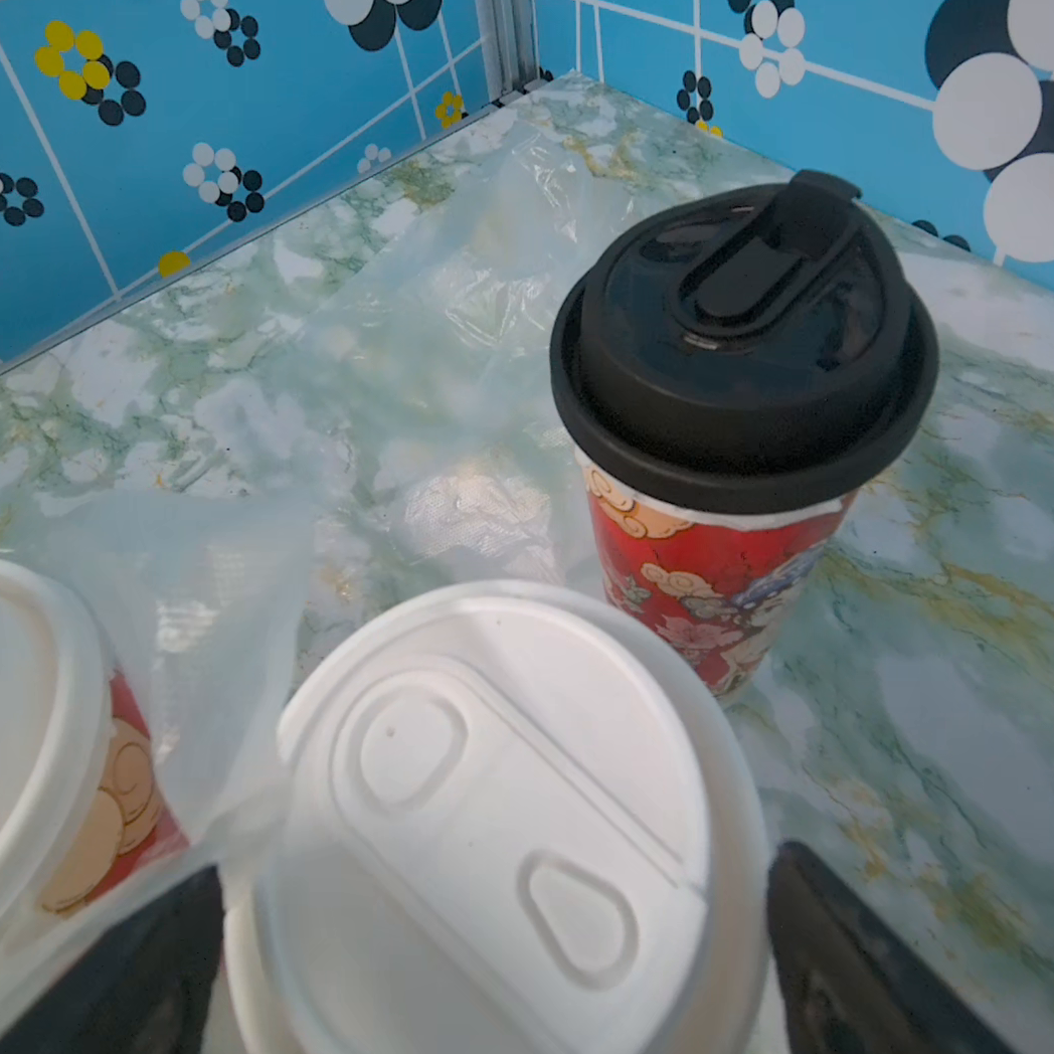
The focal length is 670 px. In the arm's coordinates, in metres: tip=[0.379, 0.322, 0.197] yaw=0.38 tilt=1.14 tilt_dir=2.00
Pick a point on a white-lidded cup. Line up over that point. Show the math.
White-lidded cup: at (494, 941)
Going straight down, the gripper lands at: (481, 888)
Gap right in the picture ≈ 0.002 m
Gap up in the picture ≈ -0.006 m
Picture right, in the arm's axes = (cos(yaw), sin(yaw)) = (cos(0.38), sin(0.38)) = (0.929, 0.371)
Picture up, in the arm's axes = (-sin(yaw), cos(yaw)) = (-0.371, 0.929)
Move = gap right × picture right + gap up × picture up = 0.002 × (0.929, 0.371) + (-0.006) × (-0.371, 0.929) = (0.004, -0.005) m
Target = tip + move = (0.379, 0.322) + (0.004, -0.005) = (0.383, 0.317) m
Distance to move = √(0.004² + (-0.005)²) = 0.006 m
Lined up before the move (within 0.02 m)? 0.006 < 0.02, so yes
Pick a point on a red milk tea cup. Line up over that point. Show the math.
Red milk tea cup: at (742, 338)
Going straight down, the gripper lands at: (481, 888)
Gap right in the picture ≈ 0.059 m
Gap up in the picture ≈ 0.101 m
Picture right, in the arm's axes = (cos(yaw), sin(yaw)) = (cos(0.38), sin(0.38)) = (0.929, 0.371)
Picture up, in the arm's axes = (-sin(yaw), cos(yaw)) = (-0.371, 0.929)
Move = gap right × picture right + gap up × picture up = 0.059 × (0.929, 0.371) + 0.101 × (-0.371, 0.929) = (0.017, 0.116) m
Target = tip + move = (0.379, 0.322) + (0.017, 0.116) = (0.396, 0.438) m
Distance to move = √(0.017² + 0.116²) = 0.117 m
Lined up before the move (within 0.02 m)? 0.117 ≥ 0.02, so no
